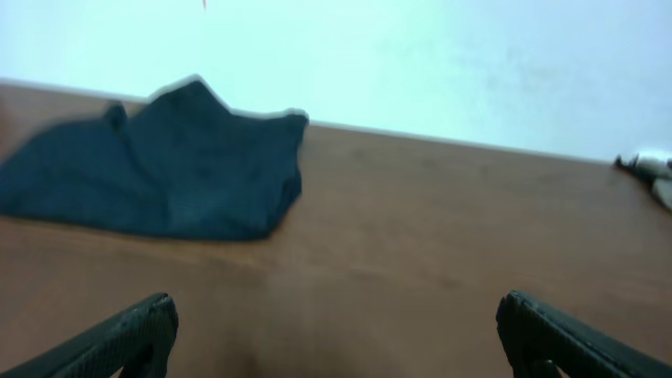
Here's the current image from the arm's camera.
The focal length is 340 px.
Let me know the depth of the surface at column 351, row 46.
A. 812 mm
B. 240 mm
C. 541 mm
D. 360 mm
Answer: C. 541 mm
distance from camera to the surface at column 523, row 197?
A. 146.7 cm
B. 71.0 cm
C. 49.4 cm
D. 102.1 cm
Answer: C. 49.4 cm
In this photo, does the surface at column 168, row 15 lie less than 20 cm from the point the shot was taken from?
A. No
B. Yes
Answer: A. No
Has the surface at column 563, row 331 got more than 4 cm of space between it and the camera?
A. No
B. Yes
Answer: B. Yes
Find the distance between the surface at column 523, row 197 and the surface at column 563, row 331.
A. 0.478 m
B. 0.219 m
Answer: A. 0.478 m
